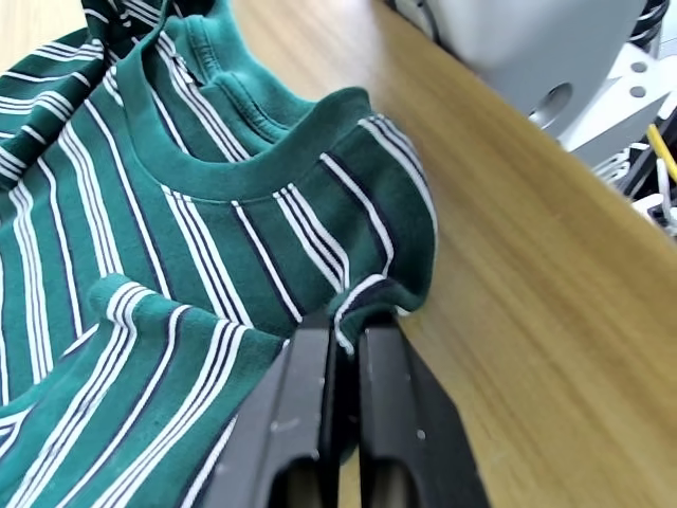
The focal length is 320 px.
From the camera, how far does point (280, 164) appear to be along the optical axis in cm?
11.7

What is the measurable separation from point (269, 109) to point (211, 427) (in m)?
0.12

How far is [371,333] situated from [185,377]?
0.202ft

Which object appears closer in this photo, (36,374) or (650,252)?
(650,252)

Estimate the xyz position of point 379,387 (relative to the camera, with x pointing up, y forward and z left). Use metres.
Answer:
(-0.022, 0.062, -0.007)

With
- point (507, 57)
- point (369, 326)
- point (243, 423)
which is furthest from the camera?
point (507, 57)

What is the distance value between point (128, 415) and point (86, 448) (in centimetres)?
1.7

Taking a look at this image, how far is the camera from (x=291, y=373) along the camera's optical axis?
67 millimetres

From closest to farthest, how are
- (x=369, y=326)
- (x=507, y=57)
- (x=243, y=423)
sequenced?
(x=243, y=423), (x=369, y=326), (x=507, y=57)

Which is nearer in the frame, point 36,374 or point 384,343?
point 384,343

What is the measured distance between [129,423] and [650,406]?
0.14m

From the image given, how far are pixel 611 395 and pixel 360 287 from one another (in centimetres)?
6.2

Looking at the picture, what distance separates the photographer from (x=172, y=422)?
0.09m

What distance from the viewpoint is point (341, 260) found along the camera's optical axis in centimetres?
10.2

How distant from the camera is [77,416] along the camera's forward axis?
0.336 feet

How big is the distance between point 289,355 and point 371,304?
2.6 cm

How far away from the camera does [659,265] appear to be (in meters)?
0.07

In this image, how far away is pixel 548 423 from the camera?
7.1 centimetres

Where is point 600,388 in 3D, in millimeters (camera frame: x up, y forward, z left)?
(-25, 71, -57)

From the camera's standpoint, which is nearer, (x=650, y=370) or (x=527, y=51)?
(x=650, y=370)

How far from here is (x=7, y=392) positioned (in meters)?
0.12

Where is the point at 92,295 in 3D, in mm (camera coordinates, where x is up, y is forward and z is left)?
(-7, 116, 91)

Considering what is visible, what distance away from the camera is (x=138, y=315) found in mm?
107
